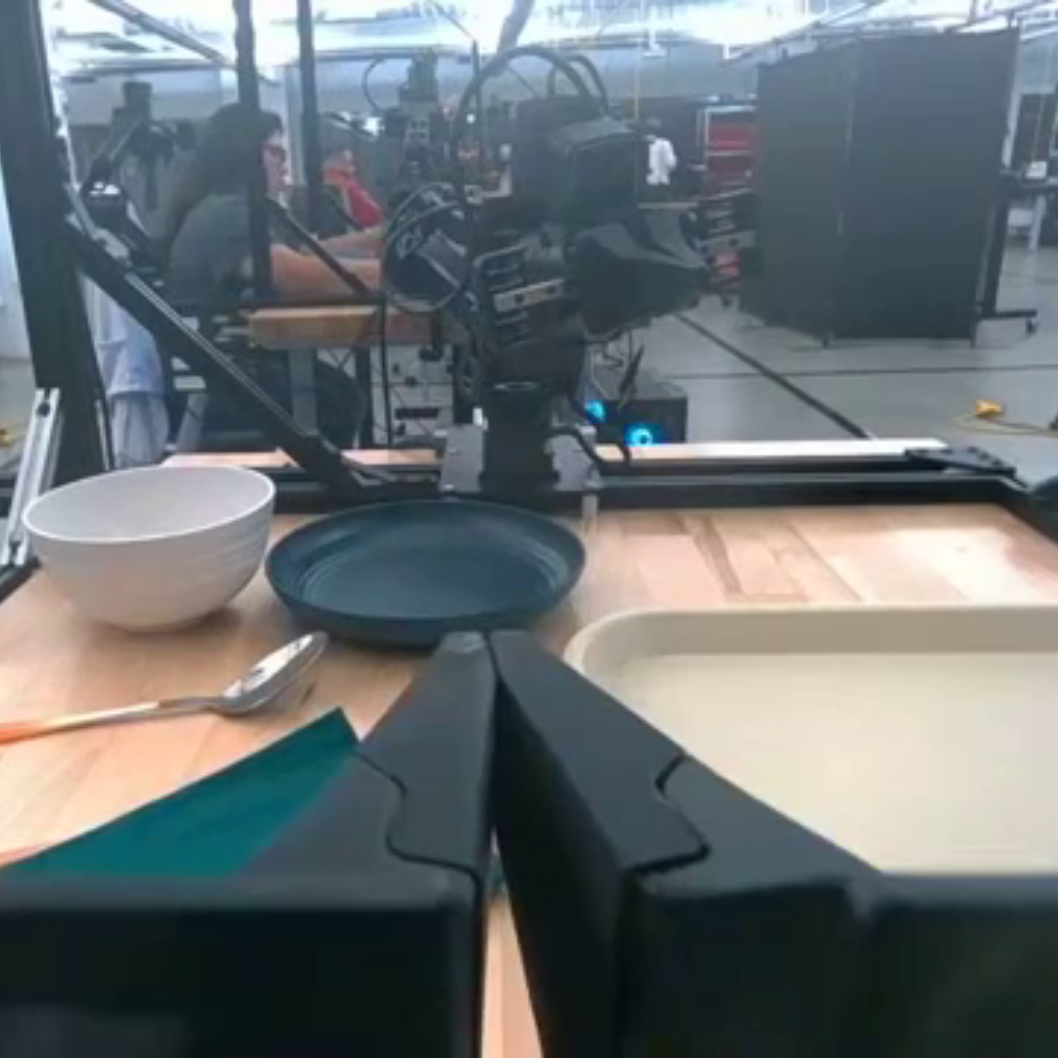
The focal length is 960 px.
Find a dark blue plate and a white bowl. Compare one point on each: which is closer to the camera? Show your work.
Dark blue plate: pixel (395, 574), depth ≈ 62.1 cm
White bowl: pixel (113, 553), depth ≈ 51.3 cm
Compare the depths: 51.3 < 62.1
Answer: white bowl
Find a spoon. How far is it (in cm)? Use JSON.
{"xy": [271, 686], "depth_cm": 47.1}
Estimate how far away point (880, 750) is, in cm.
42.0
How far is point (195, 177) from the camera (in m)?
2.11
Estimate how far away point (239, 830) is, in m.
0.38
